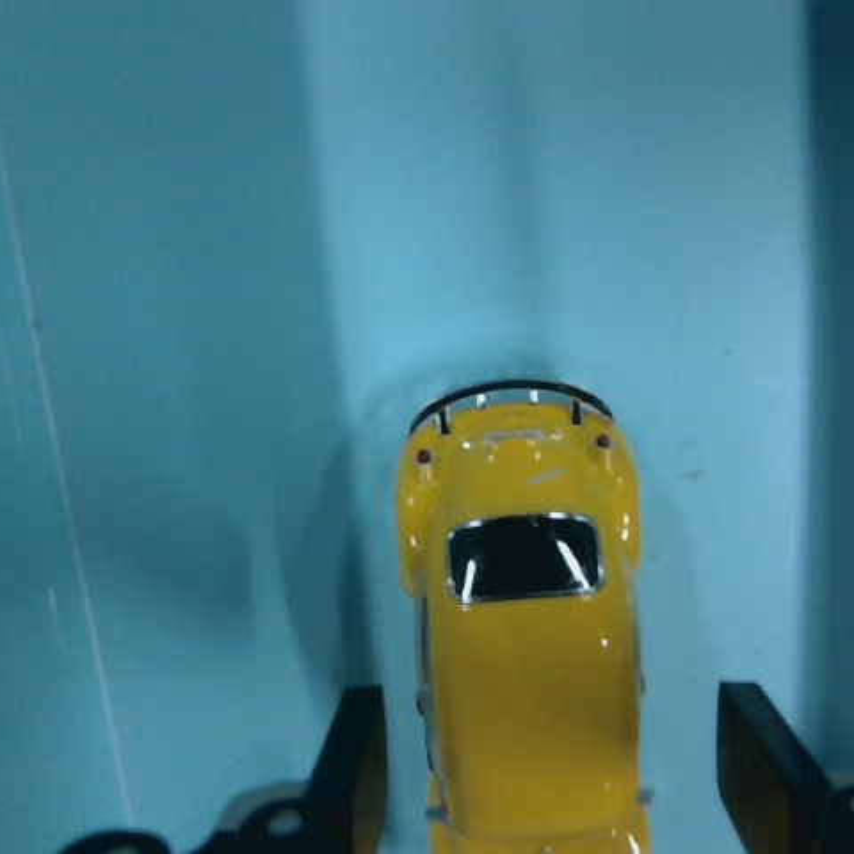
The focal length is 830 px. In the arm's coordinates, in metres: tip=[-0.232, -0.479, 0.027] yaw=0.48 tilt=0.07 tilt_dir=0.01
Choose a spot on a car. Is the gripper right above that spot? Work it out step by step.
Car: at (516, 481)
Where the gripper would land: (548, 724)
Offset right in the picture ≈ -0.006 m
Offset up in the picture ≈ 0.049 m
Picture right, in the arm's axes = (cos(yaw), sin(yaw)) = (cos(0.48), sin(0.48)) = (0.887, 0.462)
Picture up, in the arm's axes = (-sin(yaw), cos(yaw)) = (-0.462, 0.887)
Move = offset right × picture right + offset up × picture up = -0.006 × (0.887, 0.462) + 0.049 × (-0.462, 0.887) = (-0.028, 0.041) m
New position = tip + move = (-0.232, -0.479) + (-0.028, 0.041) = (-0.260, -0.438) m
Distance to move = √((-0.028)² + 0.041²) = 0.050 m
Lined up (within 0.02 m)? 0.050 ≥ 0.02, so no
